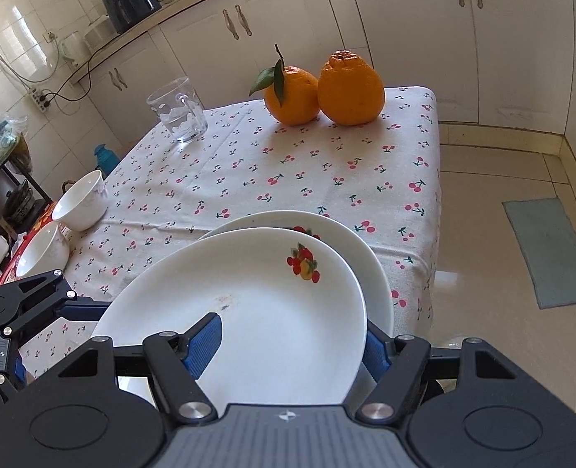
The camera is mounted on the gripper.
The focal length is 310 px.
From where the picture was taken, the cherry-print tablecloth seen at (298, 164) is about 13 inches away.
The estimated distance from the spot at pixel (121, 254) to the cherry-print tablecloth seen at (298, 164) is 9 inches.
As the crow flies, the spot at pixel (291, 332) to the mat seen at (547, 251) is 35 inches.
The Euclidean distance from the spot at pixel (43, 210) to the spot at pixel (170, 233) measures 53 inches.
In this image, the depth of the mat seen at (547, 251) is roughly 26 inches.
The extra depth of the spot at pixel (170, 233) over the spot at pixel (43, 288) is 6 inches.
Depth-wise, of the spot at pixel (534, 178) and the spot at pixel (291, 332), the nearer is the spot at pixel (291, 332).
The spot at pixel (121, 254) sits 13 inches from the camera.
